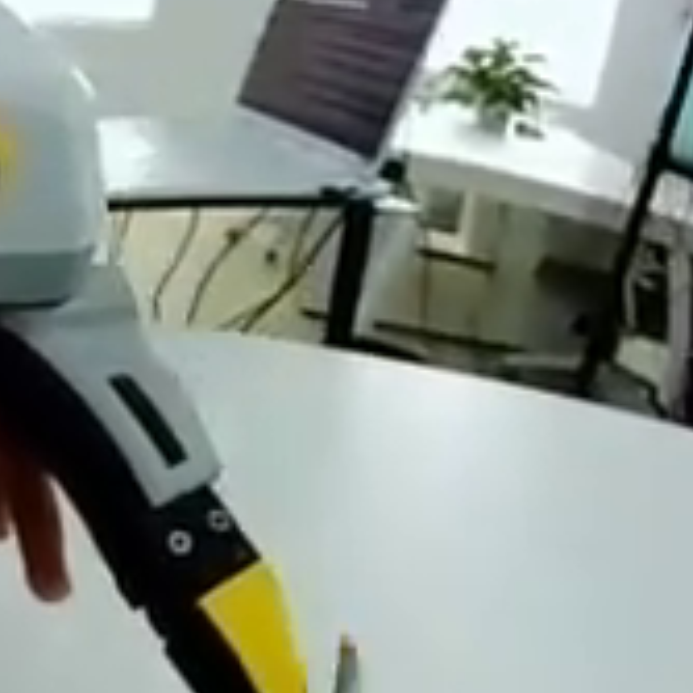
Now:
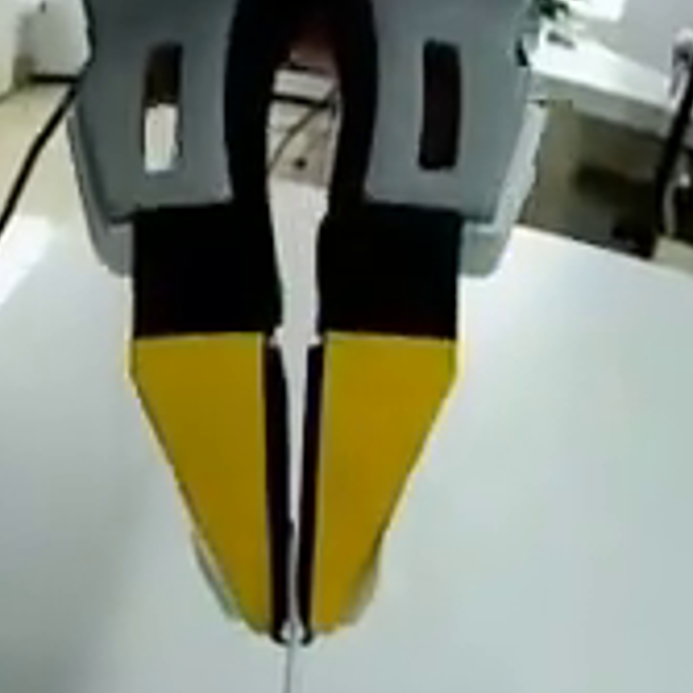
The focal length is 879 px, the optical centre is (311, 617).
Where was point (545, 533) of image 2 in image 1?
out of view
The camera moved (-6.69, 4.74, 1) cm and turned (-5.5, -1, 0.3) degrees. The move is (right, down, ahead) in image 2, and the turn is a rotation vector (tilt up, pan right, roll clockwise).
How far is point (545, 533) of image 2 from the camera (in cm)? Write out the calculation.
Match in image 1: out of view, so can't triangulate
Depth ≈ 36.4 cm
